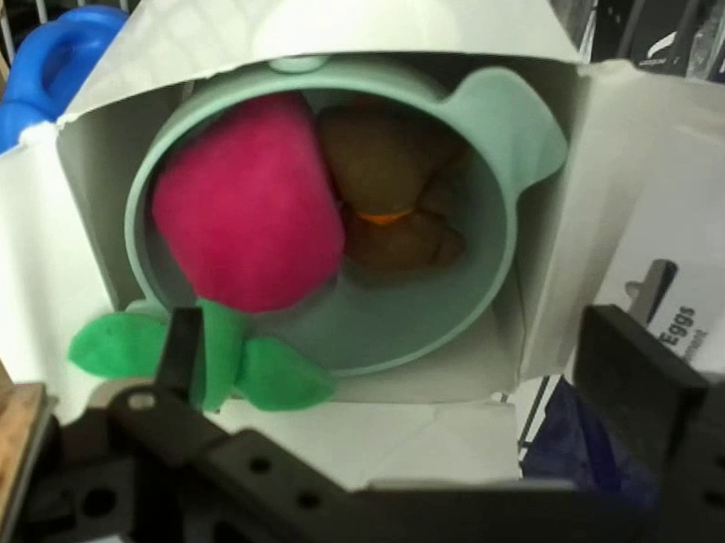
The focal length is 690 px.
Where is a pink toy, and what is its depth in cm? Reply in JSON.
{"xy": [245, 210], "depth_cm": 19.0}
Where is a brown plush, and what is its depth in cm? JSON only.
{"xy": [395, 151], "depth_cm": 19.8}
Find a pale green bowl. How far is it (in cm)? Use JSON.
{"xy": [361, 327], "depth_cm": 24.2}
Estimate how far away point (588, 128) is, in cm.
17.1
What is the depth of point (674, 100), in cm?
16.6
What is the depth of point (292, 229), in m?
0.19
